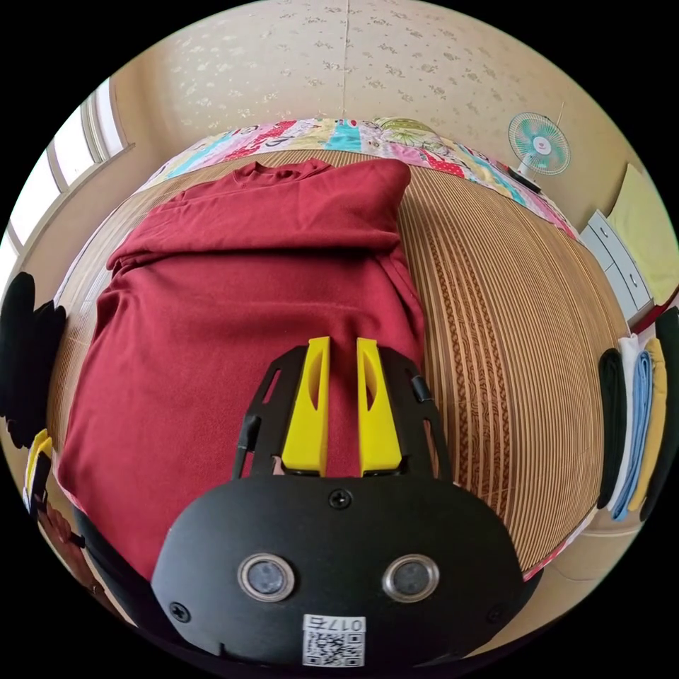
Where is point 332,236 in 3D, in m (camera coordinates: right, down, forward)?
(-0.006, -0.099, 0.163)

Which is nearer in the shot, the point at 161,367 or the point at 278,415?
the point at 278,415

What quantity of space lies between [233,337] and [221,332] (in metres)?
0.01

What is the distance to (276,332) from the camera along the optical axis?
5.82 inches

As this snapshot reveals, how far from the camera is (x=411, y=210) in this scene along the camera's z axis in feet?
0.88

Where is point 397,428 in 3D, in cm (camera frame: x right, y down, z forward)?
(2.2, 3.1, 7.0)

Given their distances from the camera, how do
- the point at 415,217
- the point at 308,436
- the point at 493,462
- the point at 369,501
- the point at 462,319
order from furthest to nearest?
the point at 415,217 → the point at 462,319 → the point at 493,462 → the point at 308,436 → the point at 369,501

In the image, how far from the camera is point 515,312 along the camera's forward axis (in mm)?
193

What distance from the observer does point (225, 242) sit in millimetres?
175

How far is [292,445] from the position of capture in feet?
0.21

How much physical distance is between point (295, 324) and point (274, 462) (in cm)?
10.7

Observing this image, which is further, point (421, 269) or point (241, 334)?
point (421, 269)

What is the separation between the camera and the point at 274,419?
0.07 m

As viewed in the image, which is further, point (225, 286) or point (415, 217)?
point (415, 217)

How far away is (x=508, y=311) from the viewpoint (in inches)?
7.59

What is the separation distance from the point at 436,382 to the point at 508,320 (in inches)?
5.43

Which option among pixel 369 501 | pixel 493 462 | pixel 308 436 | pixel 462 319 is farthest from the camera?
pixel 462 319

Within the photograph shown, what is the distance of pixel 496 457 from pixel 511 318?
0.534ft

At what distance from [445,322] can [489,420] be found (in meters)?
0.10

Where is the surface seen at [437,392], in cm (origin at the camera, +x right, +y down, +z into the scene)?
(8.4, 4.0, 15.5)

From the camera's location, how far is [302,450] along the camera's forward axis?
63 millimetres

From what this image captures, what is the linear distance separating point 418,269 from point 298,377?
197 millimetres

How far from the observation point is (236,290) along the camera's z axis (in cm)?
16.3
